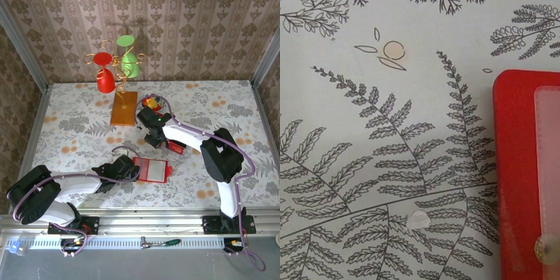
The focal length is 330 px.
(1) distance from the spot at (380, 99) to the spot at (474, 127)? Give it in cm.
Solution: 3.3cm.
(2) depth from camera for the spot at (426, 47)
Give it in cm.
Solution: 11.7cm.
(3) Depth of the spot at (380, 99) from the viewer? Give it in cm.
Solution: 11.0cm.
